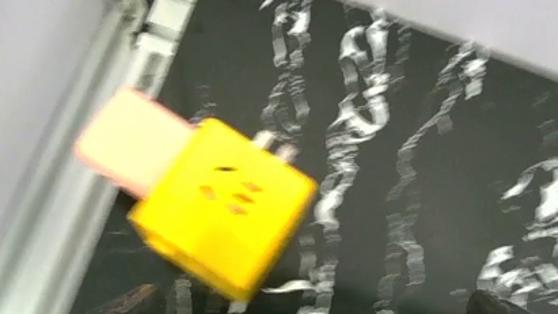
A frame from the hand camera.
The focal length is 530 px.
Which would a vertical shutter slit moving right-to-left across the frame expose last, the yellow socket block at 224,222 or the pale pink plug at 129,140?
The pale pink plug
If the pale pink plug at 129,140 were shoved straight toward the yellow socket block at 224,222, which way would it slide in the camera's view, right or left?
Right
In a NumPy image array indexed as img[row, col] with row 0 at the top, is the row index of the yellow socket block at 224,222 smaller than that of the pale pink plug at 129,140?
No
